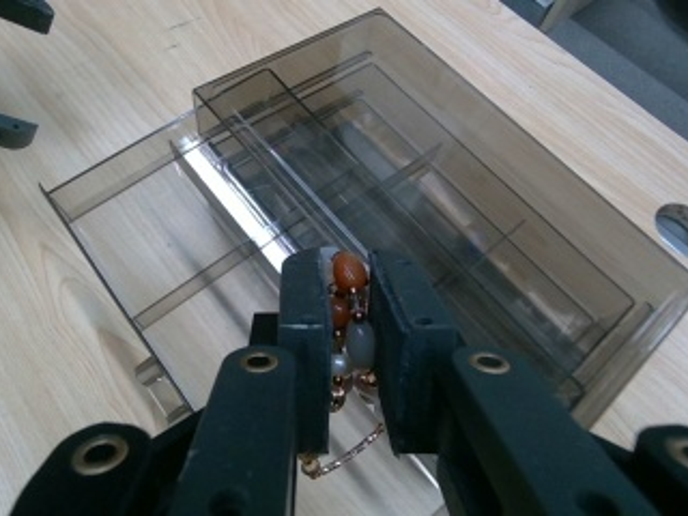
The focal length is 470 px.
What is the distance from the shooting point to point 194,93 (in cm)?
23.1

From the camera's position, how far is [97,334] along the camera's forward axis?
271 mm

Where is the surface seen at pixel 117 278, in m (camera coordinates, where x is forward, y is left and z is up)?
(0.288, 0.145, -0.013)

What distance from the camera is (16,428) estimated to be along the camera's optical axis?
0.241 metres

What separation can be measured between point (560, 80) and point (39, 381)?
474mm

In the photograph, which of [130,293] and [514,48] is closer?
[130,293]

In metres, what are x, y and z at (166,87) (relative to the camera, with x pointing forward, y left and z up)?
(0.362, 0.142, 0.137)

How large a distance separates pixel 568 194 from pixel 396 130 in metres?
0.121

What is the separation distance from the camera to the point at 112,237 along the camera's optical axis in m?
0.299

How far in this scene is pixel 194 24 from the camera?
0.397 meters

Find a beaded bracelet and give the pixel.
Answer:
[345,312]

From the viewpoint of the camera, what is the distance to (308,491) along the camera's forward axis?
25.5 cm

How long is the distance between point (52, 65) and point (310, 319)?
39.3 centimetres

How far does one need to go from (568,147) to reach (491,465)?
403mm

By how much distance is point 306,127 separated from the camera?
0.321 meters

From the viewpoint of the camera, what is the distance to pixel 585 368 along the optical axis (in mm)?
234

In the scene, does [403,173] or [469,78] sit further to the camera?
[469,78]

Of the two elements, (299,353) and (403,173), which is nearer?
(299,353)
